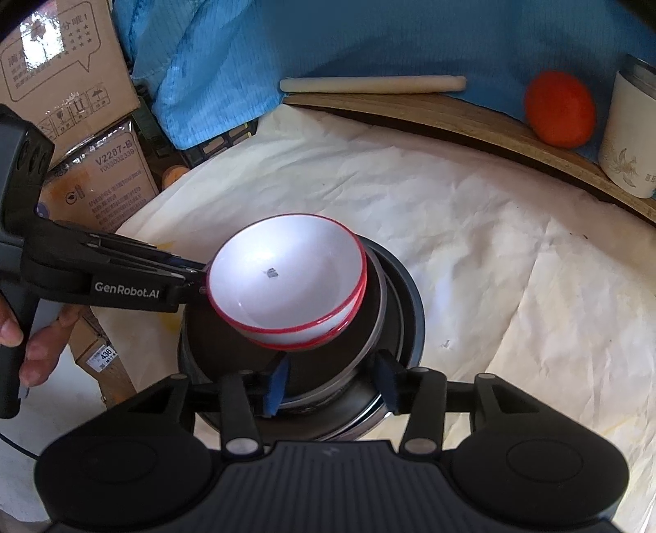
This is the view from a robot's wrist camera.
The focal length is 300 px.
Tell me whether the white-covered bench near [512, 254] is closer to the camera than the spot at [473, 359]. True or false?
false

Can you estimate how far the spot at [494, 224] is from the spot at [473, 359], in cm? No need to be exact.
Roughly 13 cm in a straight line.

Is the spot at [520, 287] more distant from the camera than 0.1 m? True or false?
true

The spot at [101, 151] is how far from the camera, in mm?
It's roughly 269 mm from the lens.

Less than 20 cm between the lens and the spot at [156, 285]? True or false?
true

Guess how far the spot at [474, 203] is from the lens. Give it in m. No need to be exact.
The camera is 0.26 m from the spot at [474, 203].

